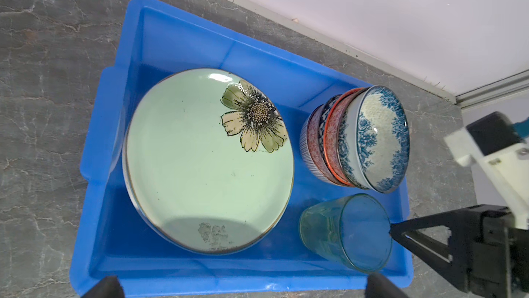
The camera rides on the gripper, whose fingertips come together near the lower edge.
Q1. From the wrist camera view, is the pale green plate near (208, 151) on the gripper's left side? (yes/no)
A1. yes

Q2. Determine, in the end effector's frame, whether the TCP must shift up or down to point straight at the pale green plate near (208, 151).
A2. down

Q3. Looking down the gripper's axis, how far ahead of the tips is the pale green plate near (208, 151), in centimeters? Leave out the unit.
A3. 20.2

